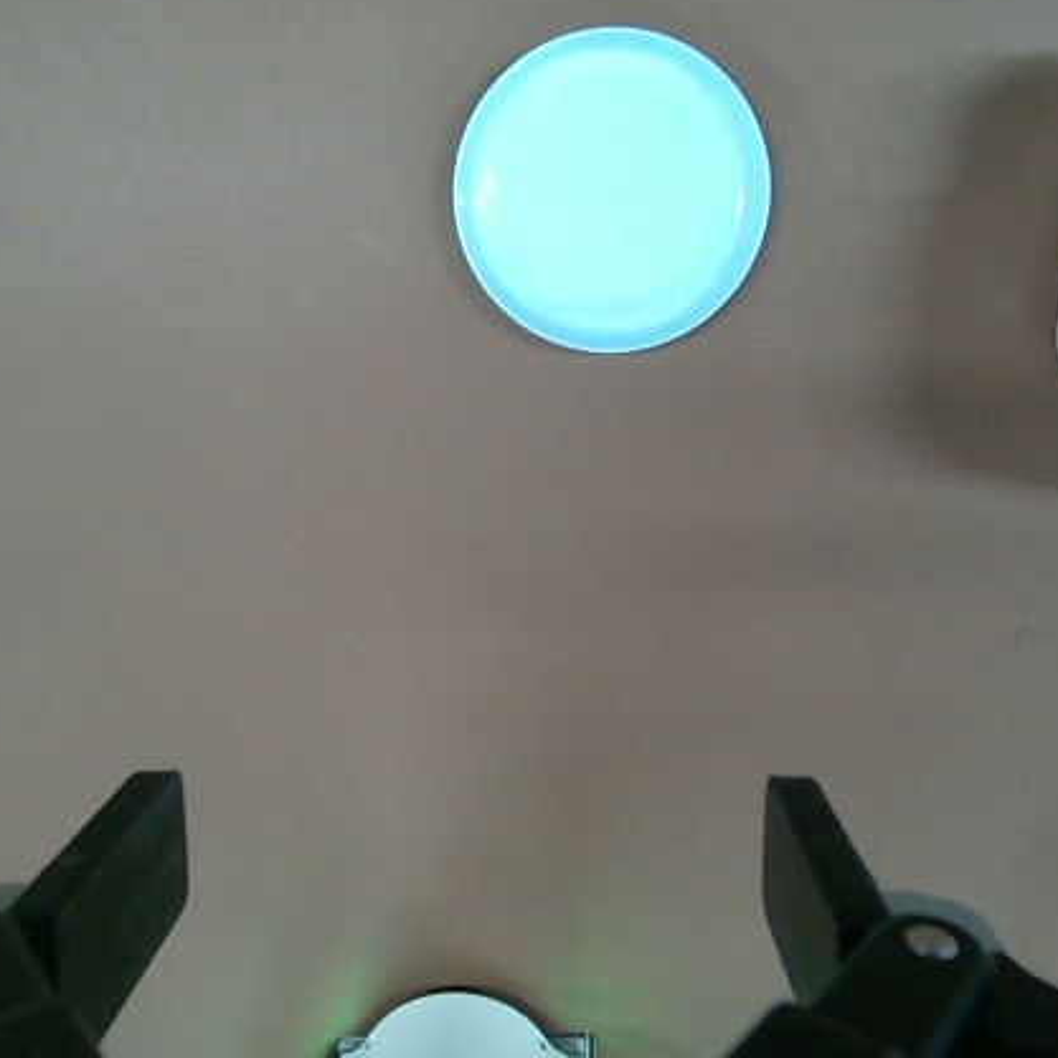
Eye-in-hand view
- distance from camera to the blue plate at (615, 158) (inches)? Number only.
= 23.1
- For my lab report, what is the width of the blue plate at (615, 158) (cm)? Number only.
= 18.6
